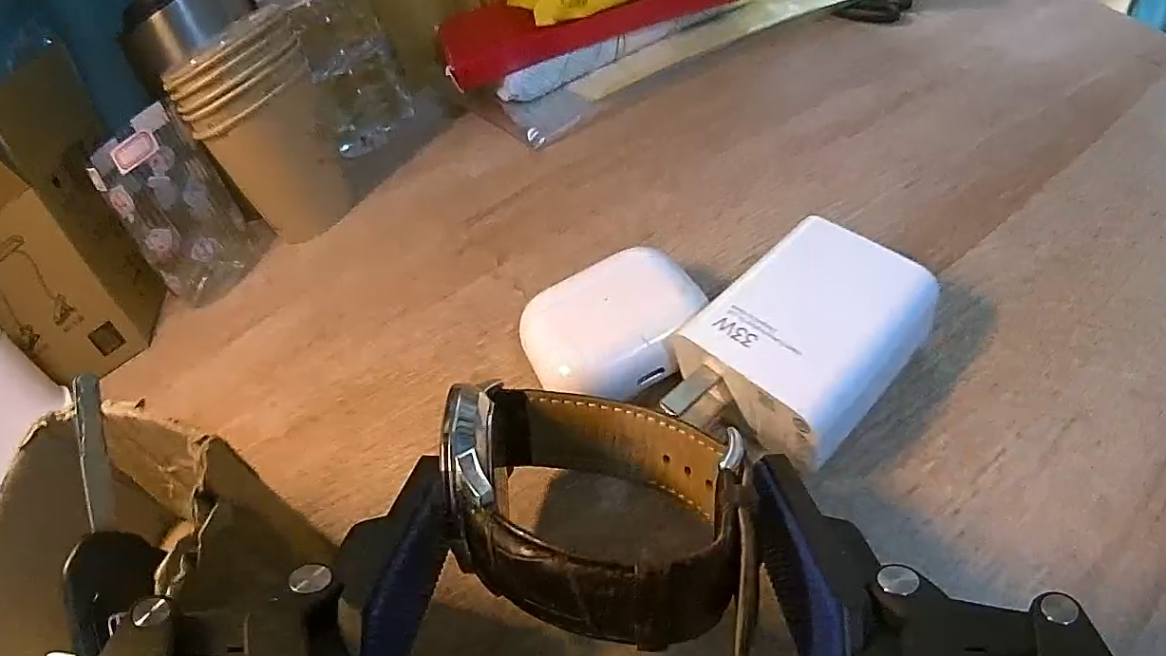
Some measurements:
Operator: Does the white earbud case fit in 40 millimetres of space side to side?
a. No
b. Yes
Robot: a.
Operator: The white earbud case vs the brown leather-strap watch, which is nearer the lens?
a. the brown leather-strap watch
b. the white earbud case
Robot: a.
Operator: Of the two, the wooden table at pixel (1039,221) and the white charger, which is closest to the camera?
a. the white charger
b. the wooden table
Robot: a.
